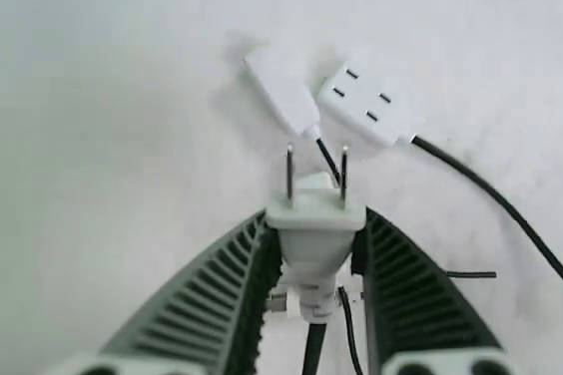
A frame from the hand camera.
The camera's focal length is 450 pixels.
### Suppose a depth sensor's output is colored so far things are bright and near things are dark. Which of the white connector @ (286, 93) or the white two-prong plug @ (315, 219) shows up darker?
the white two-prong plug

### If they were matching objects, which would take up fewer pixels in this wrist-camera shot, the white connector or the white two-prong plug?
the white connector

